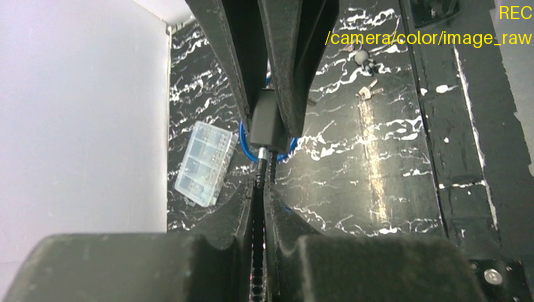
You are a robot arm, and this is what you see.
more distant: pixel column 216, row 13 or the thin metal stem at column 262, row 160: the thin metal stem at column 262, row 160
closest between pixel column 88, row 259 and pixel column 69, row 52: pixel column 88, row 259
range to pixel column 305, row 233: 77 mm
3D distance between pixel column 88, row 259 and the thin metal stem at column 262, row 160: 116 mm
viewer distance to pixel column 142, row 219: 782 mm
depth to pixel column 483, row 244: 404 mm
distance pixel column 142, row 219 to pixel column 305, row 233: 808 mm
